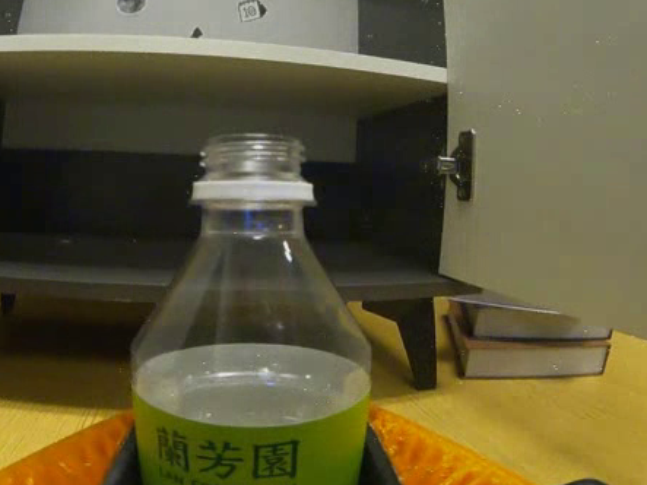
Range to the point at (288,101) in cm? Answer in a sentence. The point at (288,101) sits 48.6 cm from the camera.
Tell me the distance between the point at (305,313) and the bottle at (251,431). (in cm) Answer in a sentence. The actual distance between the point at (305,313) and the bottle at (251,431) is close to 3.2 cm.
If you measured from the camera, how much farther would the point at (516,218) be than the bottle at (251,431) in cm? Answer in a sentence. The range offset of the point at (516,218) beyond the bottle at (251,431) is 21.9 cm.
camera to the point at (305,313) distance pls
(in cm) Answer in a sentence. From where the picture was taken, the point at (305,313) is about 10.5 cm away.
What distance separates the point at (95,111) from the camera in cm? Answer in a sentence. Looking through the camera, the point at (95,111) is about 49.5 cm away.
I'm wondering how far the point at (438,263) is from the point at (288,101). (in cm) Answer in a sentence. The distance separating the point at (288,101) and the point at (438,263) is roughly 24.9 cm.
